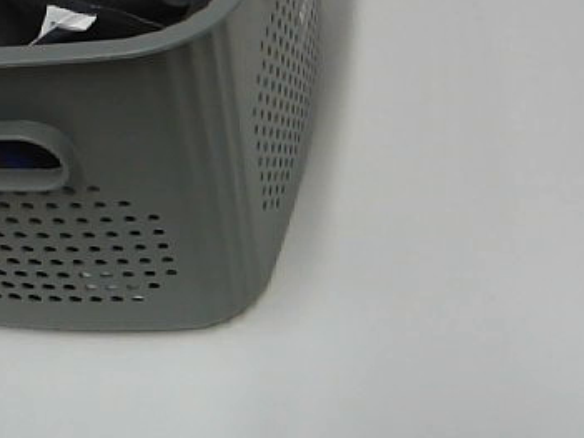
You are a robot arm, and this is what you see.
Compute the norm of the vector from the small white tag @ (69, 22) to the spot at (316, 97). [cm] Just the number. 17.1
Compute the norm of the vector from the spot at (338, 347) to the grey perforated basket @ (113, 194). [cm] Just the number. 14.8
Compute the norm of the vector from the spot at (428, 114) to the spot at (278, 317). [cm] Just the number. 18.3
